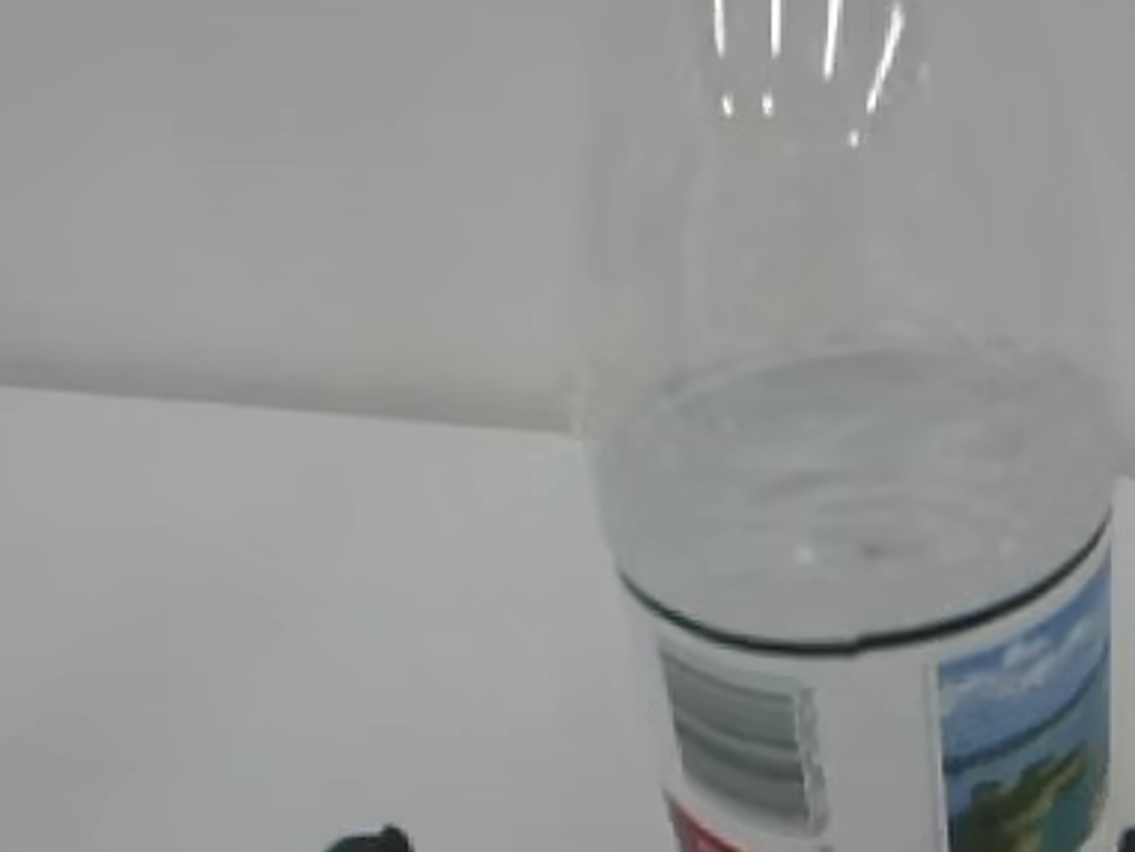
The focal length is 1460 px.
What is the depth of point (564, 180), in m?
0.447
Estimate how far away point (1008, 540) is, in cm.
16.3
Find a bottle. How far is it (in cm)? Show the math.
Pixel: (850, 421)
Opposite edges: (625, 588), (1107, 584)
Size in pixels = √((1107 − 625)² + (588 − 584)²) = 482 px
True size ≈ 5.8 cm
Distance from the camera = focal length × true size ÷ size in pixels = 1460 × 5.8 ÷ 482 = 17.6 cm
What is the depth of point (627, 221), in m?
0.448
